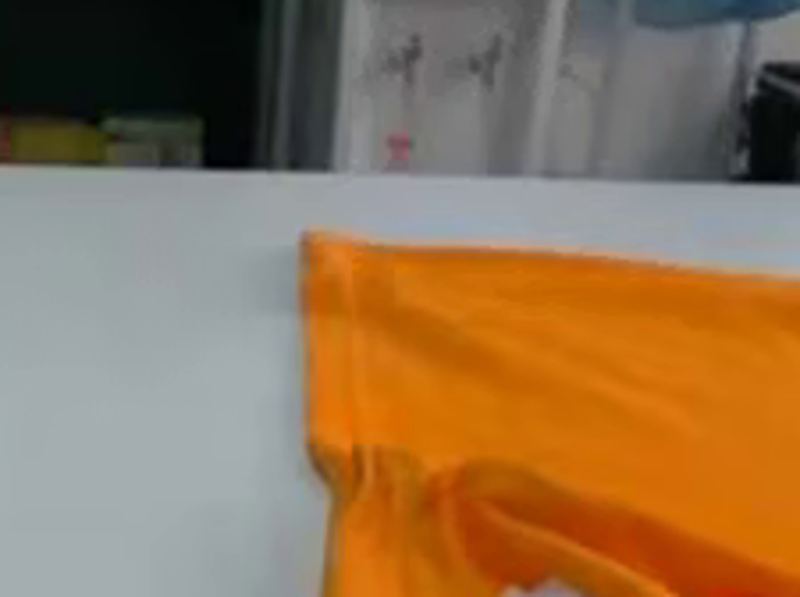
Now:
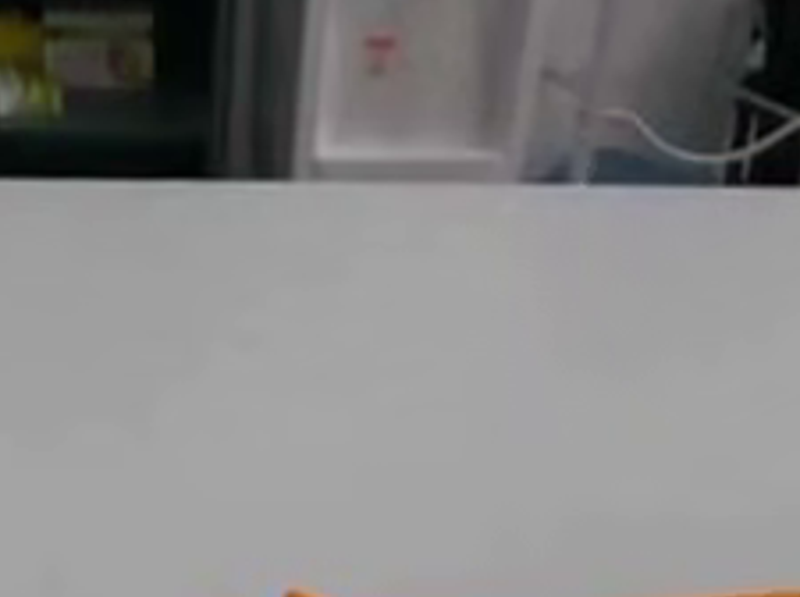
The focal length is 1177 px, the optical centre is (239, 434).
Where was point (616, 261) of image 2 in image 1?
[562, 220]
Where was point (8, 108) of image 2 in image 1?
hidden
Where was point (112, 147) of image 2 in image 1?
hidden
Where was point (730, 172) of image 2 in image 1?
hidden
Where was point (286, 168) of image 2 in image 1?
hidden
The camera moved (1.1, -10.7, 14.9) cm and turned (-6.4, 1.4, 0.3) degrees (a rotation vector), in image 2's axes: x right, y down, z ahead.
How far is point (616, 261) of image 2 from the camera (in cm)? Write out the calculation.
Match in image 1: (562, 220)
Lens distortion: small
Without the rotation = (562, 220) rotated by (6.4, -1.4, -0.3) degrees = (538, 81)
Disparity in y = 81 - 261 = -180 px
Pixels from centre = 81 - 434 = -353 px
Depth = (focal length · move down - pixels from centre · move ahead) / disparity = (1177 · (-10.7) - (-353) · 14.9) / (-180) = (-12593.9 - (-5259.7)) / (-180) = -7334.2 / (-180) = 40.7 cm
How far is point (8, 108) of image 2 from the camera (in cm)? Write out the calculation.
Match in image 1: hidden, so can't triangulate
Estimated depth ≈ 141.8 cm
